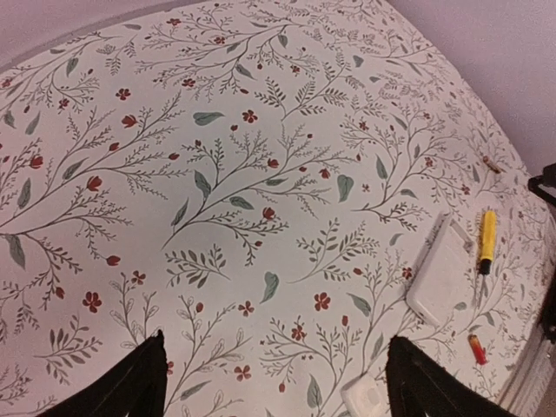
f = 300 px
Question: would 11 centimetres of forward travel leave the gripper short of the yellow-handled screwdriver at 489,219
(Y/N)
Answer: Y

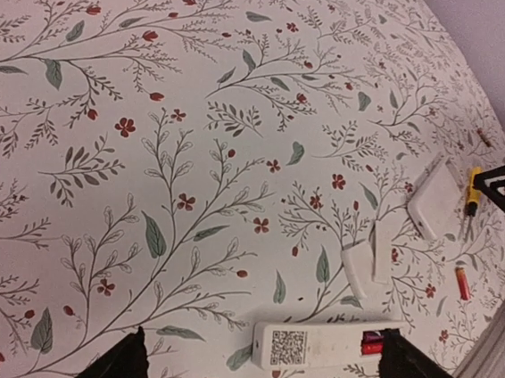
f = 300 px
Question: would 20 centimetres of forward travel leave the gripper short of the yellow-handled screwdriver
(Y/N)
Answer: Y

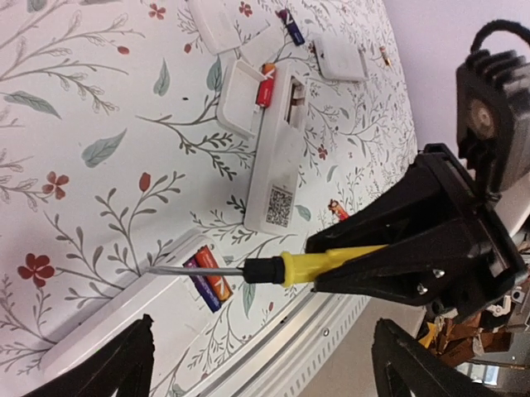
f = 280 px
Question: would 12 centimetres of forward travel leave the gripper short of the orange battery at 204,258
(Y/N)
Answer: N

